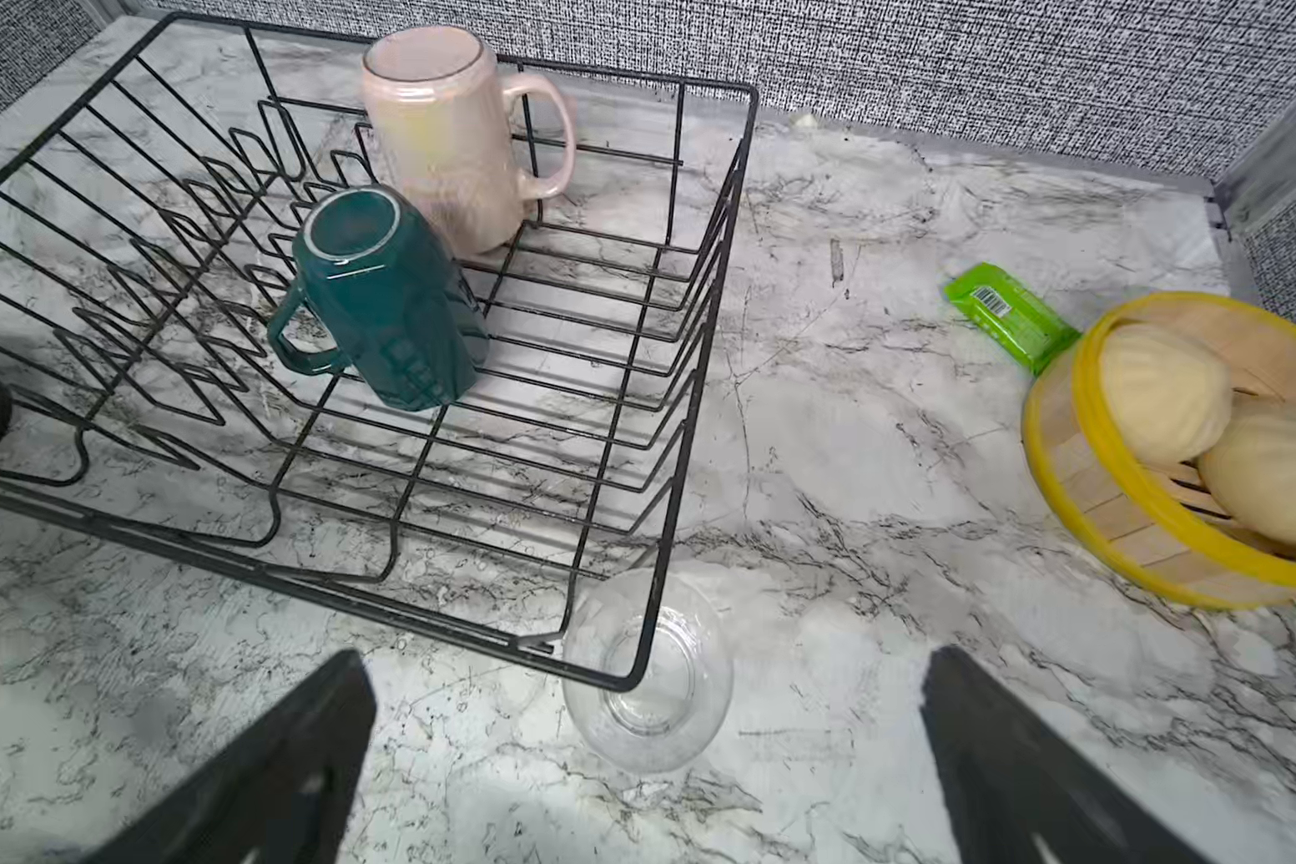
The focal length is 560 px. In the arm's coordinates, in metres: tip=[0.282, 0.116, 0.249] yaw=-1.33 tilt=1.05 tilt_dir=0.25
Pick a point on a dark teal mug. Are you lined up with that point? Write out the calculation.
Dark teal mug: pixel (385, 302)
Where the gripper would land if lowered vertically: (652, 745)
Offset right in the picture ≈ -0.138 m
Offset up in the picture ≈ 0.175 m
Picture right, in the arm's axes = (cos(yaw), sin(yaw)) = (cos(-1.33), sin(-1.33)) = (0.238, -0.971)
Picture up, in the arm's axes = (-sin(yaw), cos(yaw)) = (0.971, 0.238)
Move = offset right · picture right + offset up · picture up = -0.138 · (0.238, -0.971) + 0.175 · (0.971, 0.238) = (0.137, 0.176) m
Target = tip + move = (0.282, 0.116) + (0.137, 0.176) = (0.419, 0.292) m
Distance to move = √(0.137² + 0.176²) = 0.223 m
Lined up (within 0.02 m)? 0.223 ≥ 0.02, so no
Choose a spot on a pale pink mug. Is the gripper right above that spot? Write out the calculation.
Pale pink mug: pixel (446, 144)
Where the gripper would land if lowered vertically: (652, 745)
Offset right in the picture ≈ -0.130 m
Offset up in the picture ≈ 0.289 m
Picture right, in the arm's axes = (cos(yaw), sin(yaw)) = (cos(-1.33), sin(-1.33)) = (0.238, -0.971)
Picture up, in the arm's axes = (-sin(yaw), cos(yaw)) = (0.971, 0.238)
Move = offset right · picture right + offset up · picture up = -0.130 · (0.238, -0.971) + 0.289 · (0.971, 0.238) = (0.250, 0.195) m
Target = tip + move = (0.282, 0.116) + (0.250, 0.195) = (0.532, 0.311) m
Distance to move = √(0.250² + 0.195²) = 0.317 m
Lined up (within 0.02 m)? 0.317 ≥ 0.02, so no
